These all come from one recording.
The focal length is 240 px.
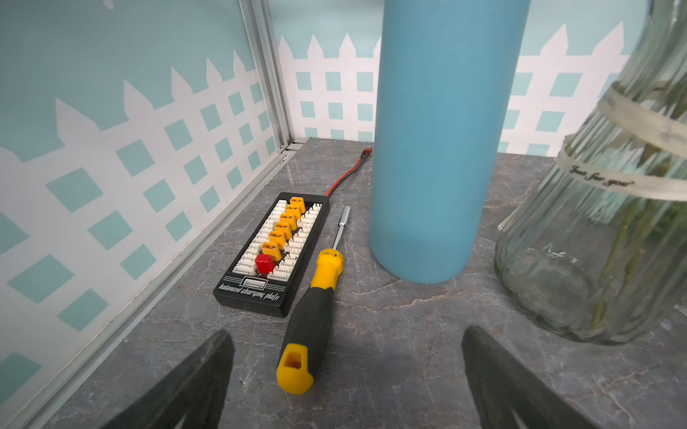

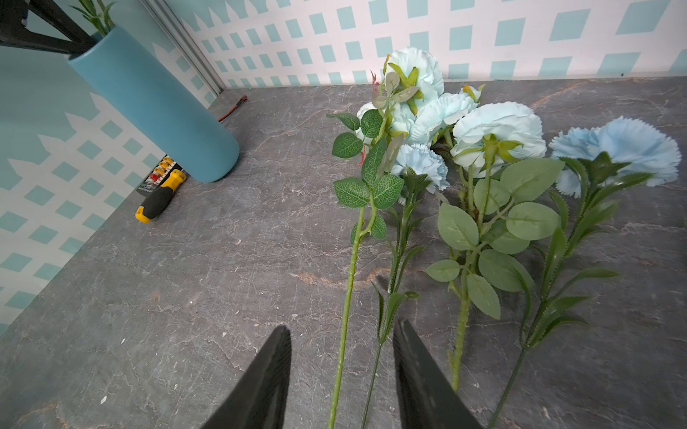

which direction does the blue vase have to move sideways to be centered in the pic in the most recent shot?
right
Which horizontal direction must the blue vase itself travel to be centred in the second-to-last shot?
left
